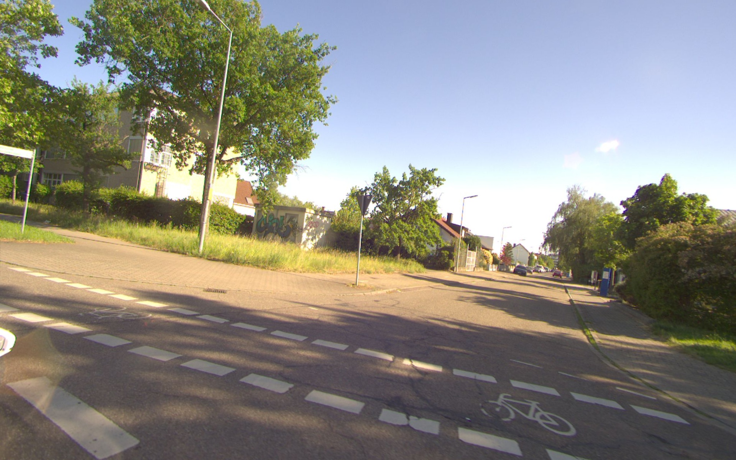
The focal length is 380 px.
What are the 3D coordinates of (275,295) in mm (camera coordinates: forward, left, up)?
(9526, 2368, -1336)

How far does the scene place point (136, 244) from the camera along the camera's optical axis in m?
15.8

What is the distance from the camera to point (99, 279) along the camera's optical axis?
27.4 ft

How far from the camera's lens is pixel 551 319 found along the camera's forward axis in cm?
1175

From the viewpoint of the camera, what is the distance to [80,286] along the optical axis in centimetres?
730

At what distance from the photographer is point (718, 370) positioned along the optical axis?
23.3 ft

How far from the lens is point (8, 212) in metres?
25.5

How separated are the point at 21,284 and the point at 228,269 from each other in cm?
562

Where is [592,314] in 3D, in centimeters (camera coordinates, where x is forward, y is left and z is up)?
(1430, -841, -271)

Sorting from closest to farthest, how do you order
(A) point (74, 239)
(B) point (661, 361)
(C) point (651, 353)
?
(B) point (661, 361)
(C) point (651, 353)
(A) point (74, 239)

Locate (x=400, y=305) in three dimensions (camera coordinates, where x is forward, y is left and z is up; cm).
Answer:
(1040, -84, -171)

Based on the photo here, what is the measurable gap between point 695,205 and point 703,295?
8.91 m

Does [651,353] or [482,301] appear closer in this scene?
[651,353]

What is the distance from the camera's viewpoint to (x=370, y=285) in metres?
13.4

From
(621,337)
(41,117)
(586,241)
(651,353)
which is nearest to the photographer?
(651,353)

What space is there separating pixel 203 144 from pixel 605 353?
19.9 m

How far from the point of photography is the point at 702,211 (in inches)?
721

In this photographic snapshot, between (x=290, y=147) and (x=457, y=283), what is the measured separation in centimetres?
1173

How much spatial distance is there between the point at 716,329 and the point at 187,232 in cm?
2507

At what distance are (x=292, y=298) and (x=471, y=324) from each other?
434 cm

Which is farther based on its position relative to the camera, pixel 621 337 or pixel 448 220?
pixel 448 220

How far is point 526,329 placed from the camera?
30.0ft

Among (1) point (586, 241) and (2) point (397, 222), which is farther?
(1) point (586, 241)
